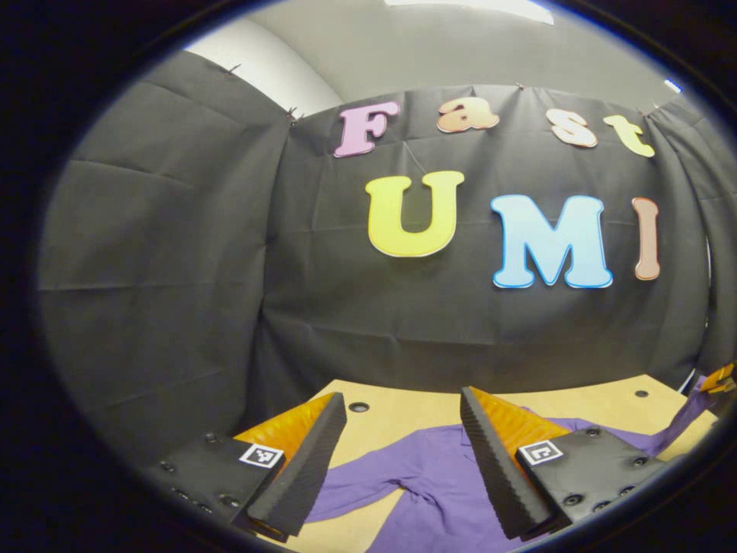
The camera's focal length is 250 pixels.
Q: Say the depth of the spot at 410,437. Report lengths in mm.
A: roughly 448 mm
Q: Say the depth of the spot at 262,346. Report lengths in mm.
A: roughly 1070 mm
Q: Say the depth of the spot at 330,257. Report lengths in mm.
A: roughly 958 mm
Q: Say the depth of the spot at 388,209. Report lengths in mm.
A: roughly 877 mm
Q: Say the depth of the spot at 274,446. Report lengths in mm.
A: roughly 76 mm
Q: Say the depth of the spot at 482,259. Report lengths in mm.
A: roughly 707 mm
